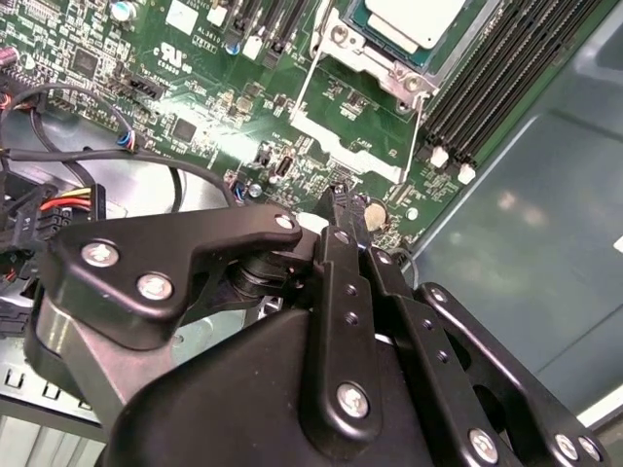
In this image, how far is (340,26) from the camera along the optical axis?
0.618 ft

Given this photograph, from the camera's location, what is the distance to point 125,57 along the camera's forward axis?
7.84 inches

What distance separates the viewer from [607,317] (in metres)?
0.134

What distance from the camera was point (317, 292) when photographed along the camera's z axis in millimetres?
96

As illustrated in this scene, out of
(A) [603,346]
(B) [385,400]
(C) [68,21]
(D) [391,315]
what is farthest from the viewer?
(C) [68,21]

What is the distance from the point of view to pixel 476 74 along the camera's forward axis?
0.679 ft

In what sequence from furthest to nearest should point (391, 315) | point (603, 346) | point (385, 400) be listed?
1. point (603, 346)
2. point (391, 315)
3. point (385, 400)

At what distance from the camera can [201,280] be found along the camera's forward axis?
0.322 ft

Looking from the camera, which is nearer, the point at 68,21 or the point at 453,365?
the point at 453,365

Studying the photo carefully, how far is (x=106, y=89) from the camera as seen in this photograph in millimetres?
206

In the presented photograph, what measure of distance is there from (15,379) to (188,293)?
0.633 feet

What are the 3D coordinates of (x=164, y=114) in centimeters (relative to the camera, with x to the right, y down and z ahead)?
(-8.1, -6.5, 21.4)

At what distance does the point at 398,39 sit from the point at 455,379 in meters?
0.169

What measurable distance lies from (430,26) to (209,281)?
0.167 metres

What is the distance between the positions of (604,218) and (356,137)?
0.125m

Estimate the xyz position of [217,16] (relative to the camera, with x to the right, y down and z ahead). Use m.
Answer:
(-0.042, -0.098, 0.174)

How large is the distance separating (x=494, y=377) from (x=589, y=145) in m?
0.130

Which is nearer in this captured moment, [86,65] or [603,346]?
[603,346]

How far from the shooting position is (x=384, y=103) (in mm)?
215

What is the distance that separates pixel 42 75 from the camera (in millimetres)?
202

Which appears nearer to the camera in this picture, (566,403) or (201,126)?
(566,403)

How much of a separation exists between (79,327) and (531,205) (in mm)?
194

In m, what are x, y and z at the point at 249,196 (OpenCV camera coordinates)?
(-0.037, -0.021, 0.240)
